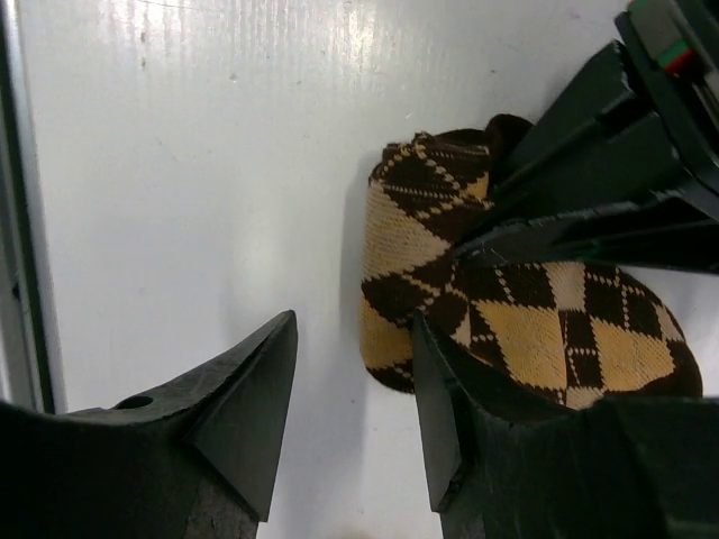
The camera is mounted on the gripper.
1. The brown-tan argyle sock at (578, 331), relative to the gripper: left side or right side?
Right, that's it.
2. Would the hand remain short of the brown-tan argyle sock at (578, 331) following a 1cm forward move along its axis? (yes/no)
yes
